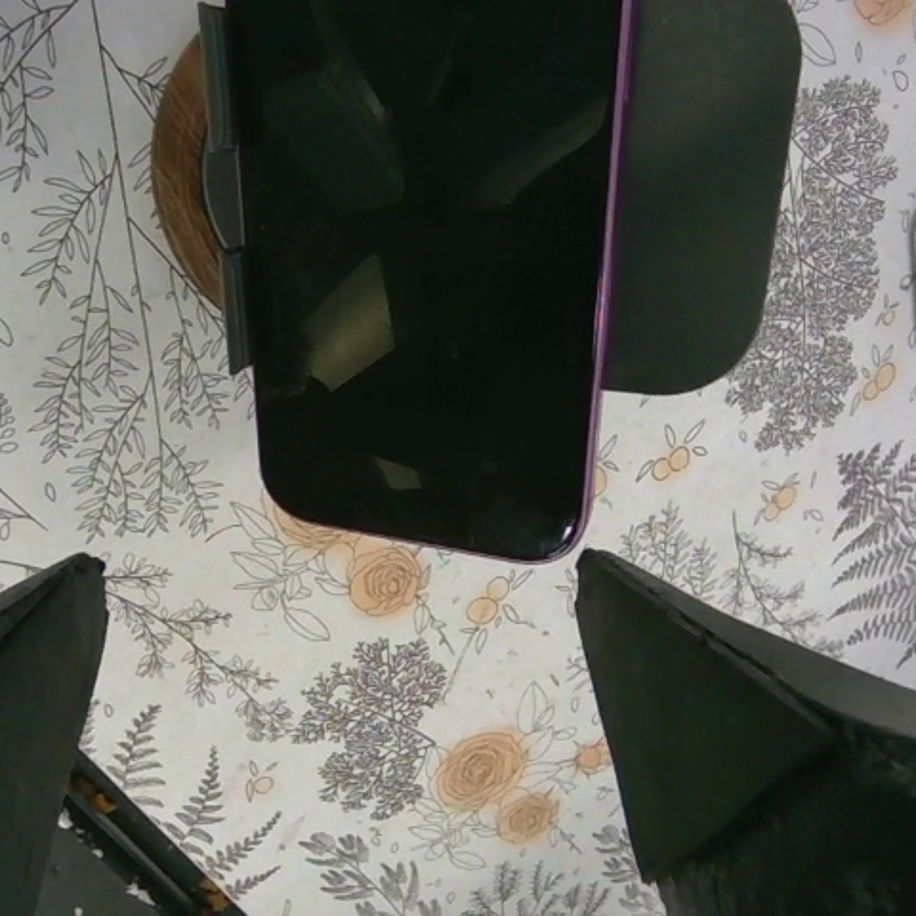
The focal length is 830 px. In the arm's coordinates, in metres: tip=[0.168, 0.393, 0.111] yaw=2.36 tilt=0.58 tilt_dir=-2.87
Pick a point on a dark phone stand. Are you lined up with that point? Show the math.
Dark phone stand: at (714, 52)
Going straight down, the gripper lands at: (292, 497)
Offset right in the image ~ 0.057 m
Offset up in the image ~ 0.085 m
Image right, in the arm's axes = (cos(yaw), sin(yaw)) = (cos(2.36), sin(2.36)) = (-0.710, 0.704)
Image up, in the arm's axes = (-sin(yaw), cos(yaw)) = (-0.704, -0.710)
Move = offset right * image right + offset up * image up = 0.057 * (-0.710, 0.704) + 0.085 * (-0.704, -0.710) = (-0.100, -0.020) m
Target = tip + move = (0.168, 0.393) + (-0.100, -0.020) = (0.068, 0.373) m
Length of the move = sqrt((-0.100)**2 + (-0.020)**2) = 0.102 m
Lined up (within 0.02 m)? 0.102 >= 0.02, so no
